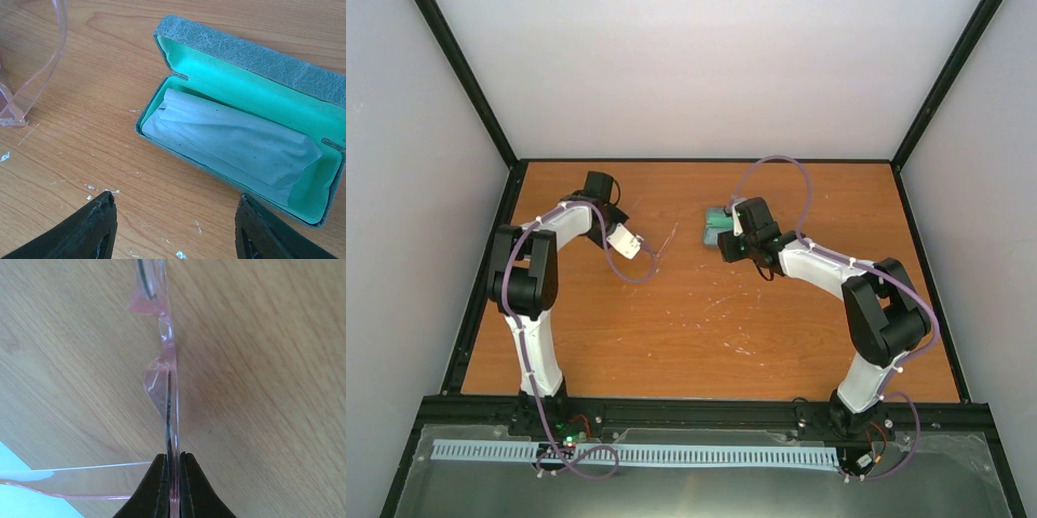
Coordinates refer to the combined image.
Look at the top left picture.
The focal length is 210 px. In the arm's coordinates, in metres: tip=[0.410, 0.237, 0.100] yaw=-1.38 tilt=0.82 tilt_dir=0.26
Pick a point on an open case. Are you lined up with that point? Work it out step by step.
Open case: at (243, 59)
Where the gripper would land if it went straight down: (185, 201)
Error right in the image ≈ 0.039 m
Error up in the image ≈ 0.078 m
Image right, in the arm's axes = (cos(yaw), sin(yaw)) = (cos(-1.38), sin(-1.38)) = (0.190, -0.982)
Image up, in the arm's axes = (-sin(yaw), cos(yaw)) = (0.982, 0.190)
Move = error right × image right + error up × image up = 0.039 × (0.190, -0.982) + 0.078 × (0.982, 0.190) = (0.084, -0.023) m
Target = tip + move = (0.410, 0.237) + (0.084, -0.023) = (0.494, 0.214) m
Length of the move = √(0.084² + (-0.023)²) = 0.087 m
Lined up (within 0.02 m)? 0.087 ≥ 0.02, so no
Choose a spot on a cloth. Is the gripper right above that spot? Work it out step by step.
Cloth: at (232, 140)
Where the gripper would land if it went straight down: (185, 201)
Error right in the image ≈ 0.042 m
Error up in the image ≈ 0.050 m
Image right, in the arm's axes = (cos(yaw), sin(yaw)) = (cos(-1.38), sin(-1.38)) = (0.190, -0.982)
Image up, in the arm's axes = (-sin(yaw), cos(yaw)) = (0.982, 0.190)
Move = error right × image right + error up × image up = 0.042 × (0.190, -0.982) + 0.050 × (0.982, 0.190) = (0.057, -0.032) m
Target = tip + move = (0.410, 0.237) + (0.057, -0.032) = (0.467, 0.205) m
Length of the move = √(0.057² + (-0.032)²) = 0.065 m
Lined up (within 0.02 m)? 0.065 ≥ 0.02, so no
